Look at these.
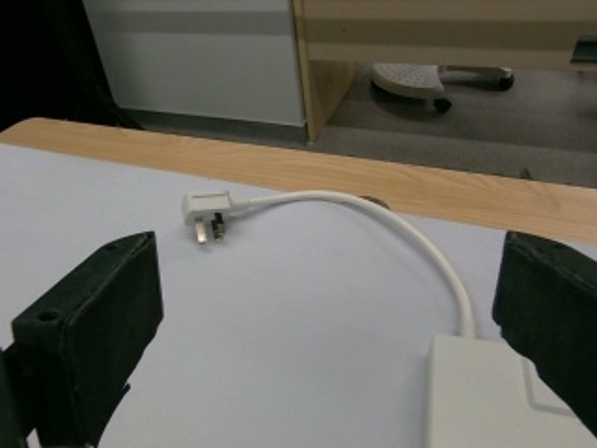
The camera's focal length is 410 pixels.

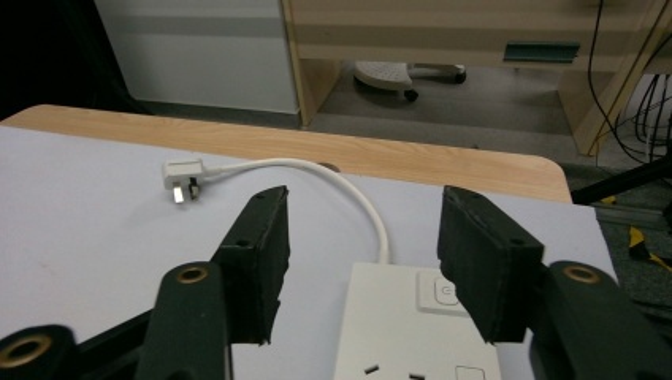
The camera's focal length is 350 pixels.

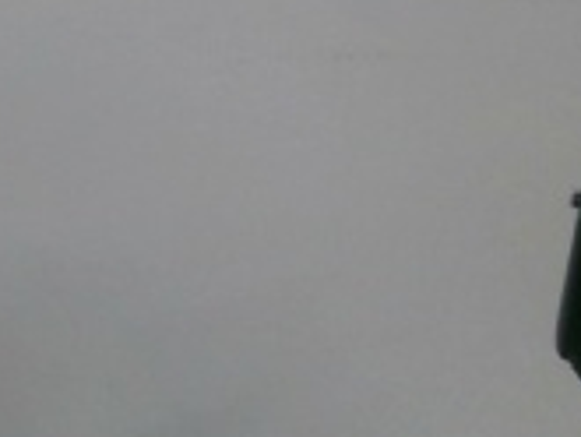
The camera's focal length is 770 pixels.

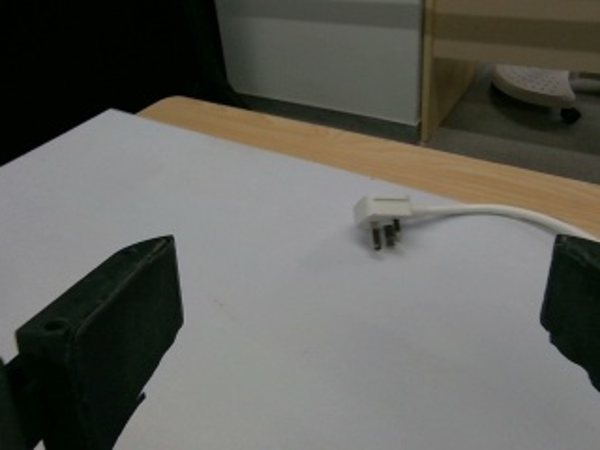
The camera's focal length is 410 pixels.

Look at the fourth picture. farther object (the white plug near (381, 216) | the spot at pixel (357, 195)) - The spot at pixel (357, 195)
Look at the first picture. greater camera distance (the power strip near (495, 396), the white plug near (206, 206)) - The white plug
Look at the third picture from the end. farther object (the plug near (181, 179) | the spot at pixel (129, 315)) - The plug near (181, 179)
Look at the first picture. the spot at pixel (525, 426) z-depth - 178 millimetres
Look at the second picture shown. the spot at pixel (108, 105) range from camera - 1418 millimetres
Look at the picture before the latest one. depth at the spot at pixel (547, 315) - 254 millimetres
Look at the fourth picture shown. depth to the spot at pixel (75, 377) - 62 millimetres
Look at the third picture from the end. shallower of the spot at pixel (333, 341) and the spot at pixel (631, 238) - The spot at pixel (333, 341)
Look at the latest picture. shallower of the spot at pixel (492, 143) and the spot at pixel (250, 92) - The spot at pixel (492, 143)
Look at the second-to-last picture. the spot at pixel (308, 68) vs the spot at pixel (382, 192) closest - The spot at pixel (382, 192)
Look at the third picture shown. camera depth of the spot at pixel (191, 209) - 248 millimetres
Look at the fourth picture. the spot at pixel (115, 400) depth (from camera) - 70 millimetres
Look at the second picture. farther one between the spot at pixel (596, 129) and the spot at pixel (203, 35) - The spot at pixel (203, 35)
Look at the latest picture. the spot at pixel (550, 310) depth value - 87 millimetres
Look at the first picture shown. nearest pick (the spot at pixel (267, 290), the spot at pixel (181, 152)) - The spot at pixel (267, 290)
